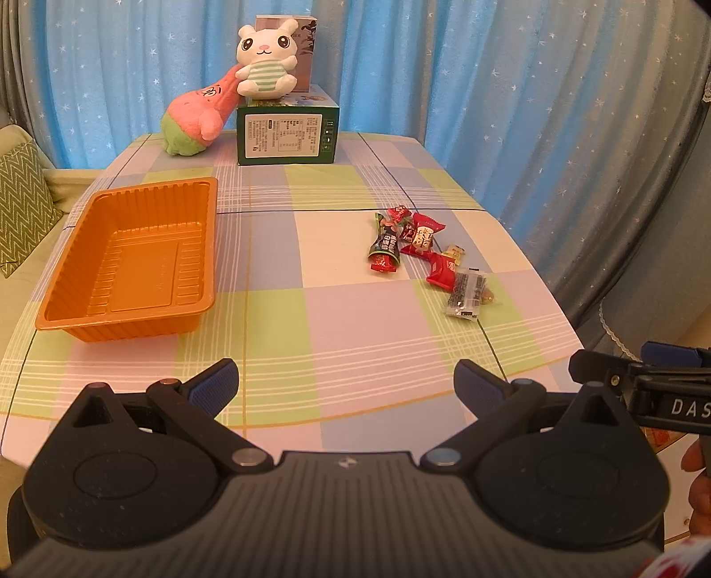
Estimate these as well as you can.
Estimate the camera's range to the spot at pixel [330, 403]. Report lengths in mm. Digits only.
314
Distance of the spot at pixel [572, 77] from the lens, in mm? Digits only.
713
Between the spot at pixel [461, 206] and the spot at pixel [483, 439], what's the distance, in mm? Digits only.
633
